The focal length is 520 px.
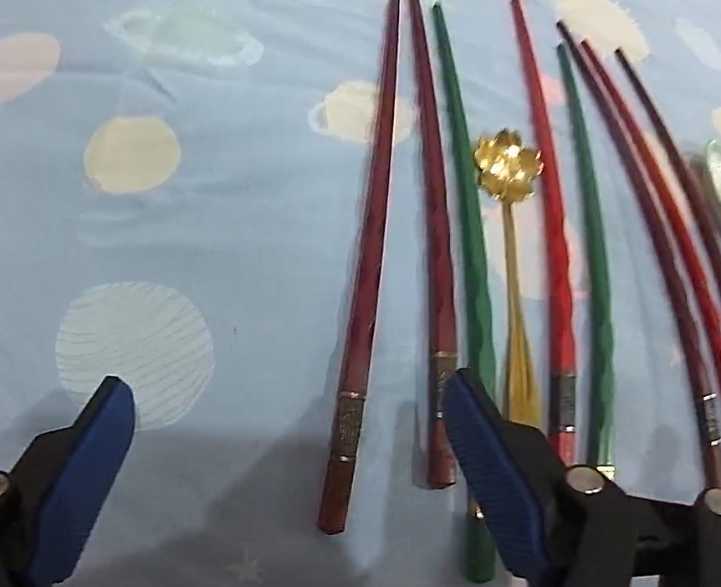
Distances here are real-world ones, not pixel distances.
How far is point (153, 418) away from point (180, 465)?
15mm

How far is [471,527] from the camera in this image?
0.453ft

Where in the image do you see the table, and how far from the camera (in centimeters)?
(200, 99), 17.6 centimeters

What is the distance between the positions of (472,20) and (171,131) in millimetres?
156

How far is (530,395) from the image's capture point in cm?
15.7

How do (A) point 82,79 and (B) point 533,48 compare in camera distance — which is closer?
(A) point 82,79

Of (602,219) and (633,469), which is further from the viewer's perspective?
(602,219)

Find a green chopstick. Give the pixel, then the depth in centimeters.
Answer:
(465, 198), 17.9 centimeters

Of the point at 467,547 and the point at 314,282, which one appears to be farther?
the point at 314,282

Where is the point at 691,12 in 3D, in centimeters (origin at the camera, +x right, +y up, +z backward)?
(26.7, 20.2, -29.3)

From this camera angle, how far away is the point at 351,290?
16.0 centimetres

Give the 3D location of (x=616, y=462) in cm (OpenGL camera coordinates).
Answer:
(8.9, -5.9, -15.5)

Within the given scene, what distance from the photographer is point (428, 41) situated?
0.212m

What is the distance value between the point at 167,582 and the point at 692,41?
40.7cm

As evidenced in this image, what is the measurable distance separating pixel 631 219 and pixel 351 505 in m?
0.158

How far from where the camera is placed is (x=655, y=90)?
23.6cm

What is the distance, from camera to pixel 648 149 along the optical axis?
21.2 cm

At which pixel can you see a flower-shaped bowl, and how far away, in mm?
(508, 174), 183 mm

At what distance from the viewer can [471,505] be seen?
0.141 m

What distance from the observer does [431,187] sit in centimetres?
17.8
